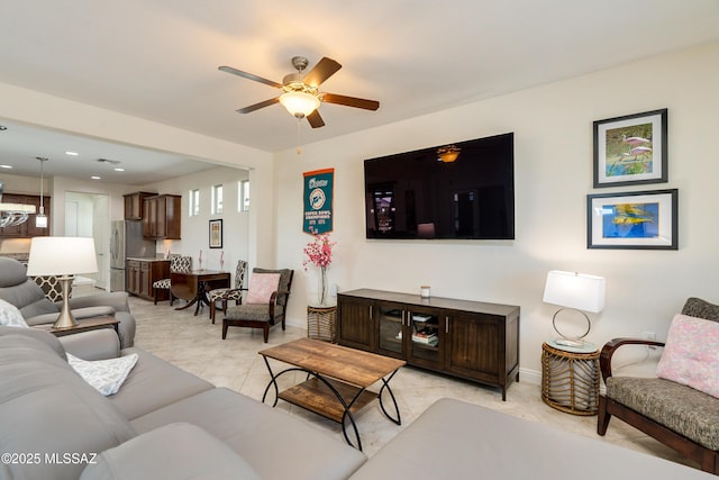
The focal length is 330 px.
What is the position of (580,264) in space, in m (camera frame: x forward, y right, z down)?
(2.80, 1.84, 0.21)

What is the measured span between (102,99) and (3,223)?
4.54 metres

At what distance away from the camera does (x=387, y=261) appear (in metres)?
3.99

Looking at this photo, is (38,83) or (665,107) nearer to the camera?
(665,107)

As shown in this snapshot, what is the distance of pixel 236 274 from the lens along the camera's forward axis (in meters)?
5.86

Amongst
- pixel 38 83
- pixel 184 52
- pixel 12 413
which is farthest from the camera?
pixel 38 83

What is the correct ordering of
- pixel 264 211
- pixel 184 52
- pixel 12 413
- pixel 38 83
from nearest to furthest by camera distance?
1. pixel 12 413
2. pixel 184 52
3. pixel 38 83
4. pixel 264 211

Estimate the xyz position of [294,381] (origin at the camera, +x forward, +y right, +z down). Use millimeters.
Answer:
(3004, -579, 1269)

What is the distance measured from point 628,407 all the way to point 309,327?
3104 mm

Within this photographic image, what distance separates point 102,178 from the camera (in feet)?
24.5

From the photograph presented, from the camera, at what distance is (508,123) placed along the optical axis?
124 inches

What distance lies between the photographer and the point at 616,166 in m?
2.62

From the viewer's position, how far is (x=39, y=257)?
243 cm

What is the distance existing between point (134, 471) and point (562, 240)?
10.3ft

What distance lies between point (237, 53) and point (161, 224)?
5.95 meters

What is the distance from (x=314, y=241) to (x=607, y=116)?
11.4 feet

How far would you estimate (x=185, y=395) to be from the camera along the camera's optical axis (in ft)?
5.81

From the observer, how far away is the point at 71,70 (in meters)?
2.74

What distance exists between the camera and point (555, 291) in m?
2.58

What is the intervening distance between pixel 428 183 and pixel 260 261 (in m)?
2.93

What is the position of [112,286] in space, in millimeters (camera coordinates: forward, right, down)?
(7977, -5872, 1097)
